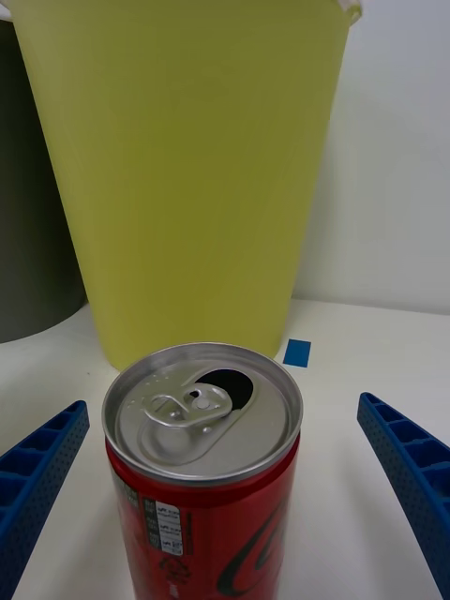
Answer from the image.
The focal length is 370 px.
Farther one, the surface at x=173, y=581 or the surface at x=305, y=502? The surface at x=305, y=502, it's more distant.
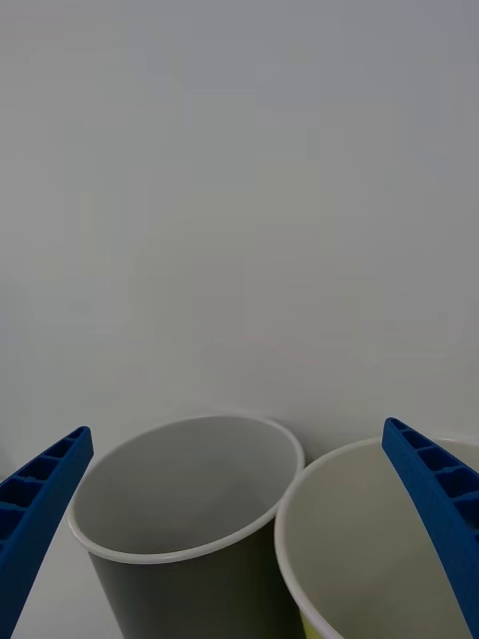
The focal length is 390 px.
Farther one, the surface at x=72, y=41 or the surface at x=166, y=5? The surface at x=72, y=41, it's more distant.
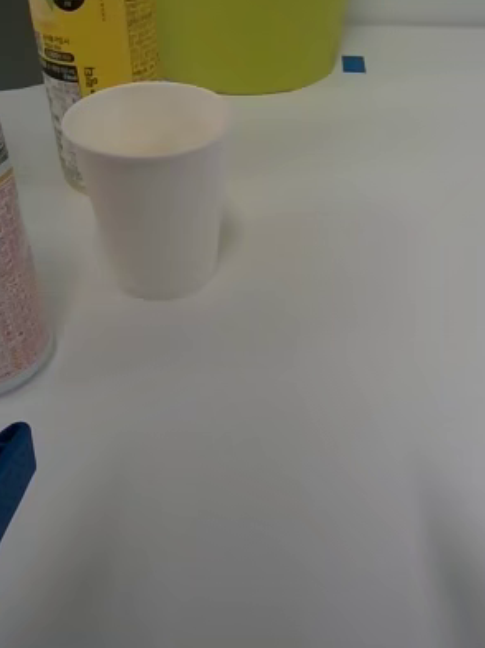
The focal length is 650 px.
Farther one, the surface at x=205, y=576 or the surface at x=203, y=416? The surface at x=203, y=416, it's more distant.
